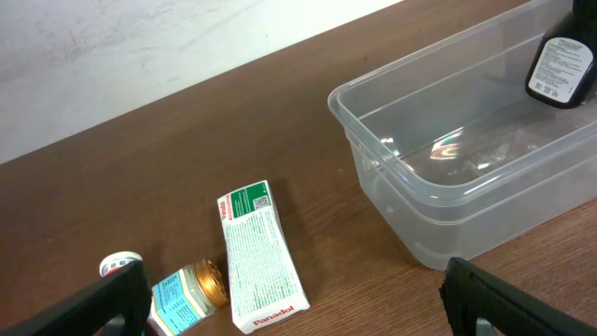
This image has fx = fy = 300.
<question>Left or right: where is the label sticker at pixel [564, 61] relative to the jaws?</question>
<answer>right</answer>
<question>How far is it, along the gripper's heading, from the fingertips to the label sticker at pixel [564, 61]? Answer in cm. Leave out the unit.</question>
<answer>13.9</answer>
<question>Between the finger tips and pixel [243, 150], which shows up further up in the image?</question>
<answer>pixel [243, 150]</answer>
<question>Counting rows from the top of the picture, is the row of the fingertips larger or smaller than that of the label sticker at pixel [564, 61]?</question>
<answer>larger</answer>
